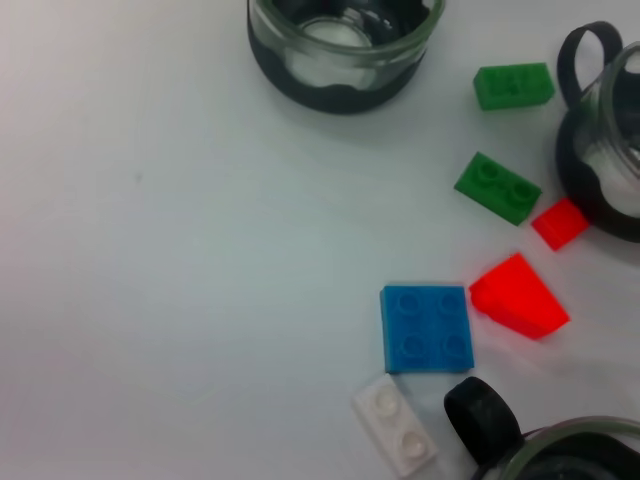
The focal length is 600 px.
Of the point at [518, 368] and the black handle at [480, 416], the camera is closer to the black handle at [480, 416].
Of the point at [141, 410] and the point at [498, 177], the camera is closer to the point at [141, 410].
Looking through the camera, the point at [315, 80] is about 23 cm away.
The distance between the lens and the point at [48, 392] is 20 cm.
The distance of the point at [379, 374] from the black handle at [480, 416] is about 4 cm.
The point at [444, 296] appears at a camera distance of 23 cm.
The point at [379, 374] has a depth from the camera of 22 cm.
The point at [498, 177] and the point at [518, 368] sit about 8 cm from each other.
